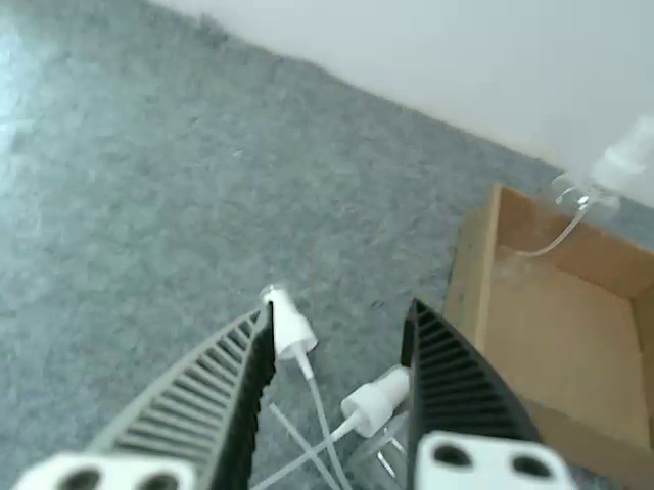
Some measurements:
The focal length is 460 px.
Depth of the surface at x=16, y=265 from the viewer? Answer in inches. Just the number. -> 11.1
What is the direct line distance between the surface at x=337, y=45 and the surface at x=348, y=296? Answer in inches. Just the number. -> 11.5
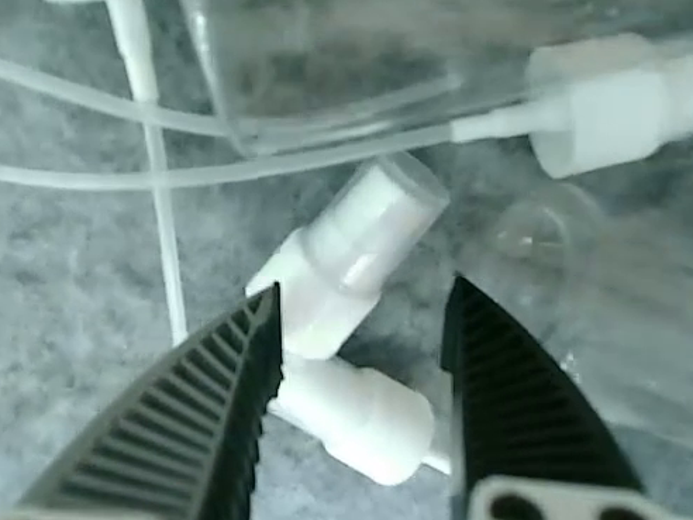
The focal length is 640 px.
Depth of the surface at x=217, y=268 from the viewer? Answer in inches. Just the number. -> 5.4
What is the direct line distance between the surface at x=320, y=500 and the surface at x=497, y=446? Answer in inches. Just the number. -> 4.5
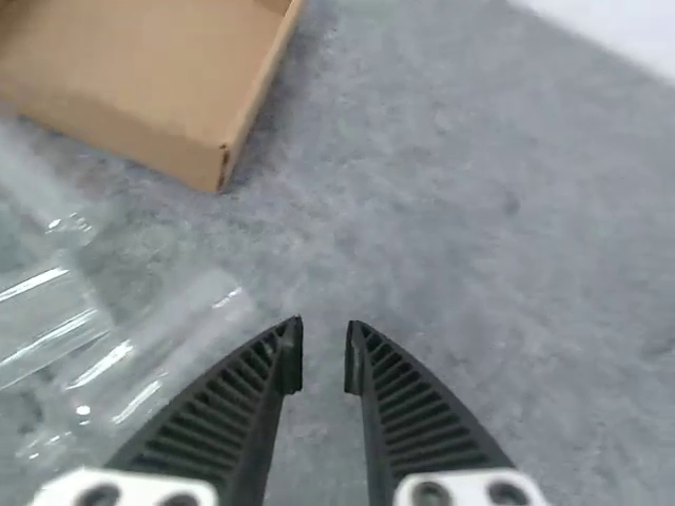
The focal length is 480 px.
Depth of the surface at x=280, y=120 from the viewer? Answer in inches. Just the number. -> 11.9
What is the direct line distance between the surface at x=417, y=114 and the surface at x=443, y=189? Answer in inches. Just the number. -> 2.3
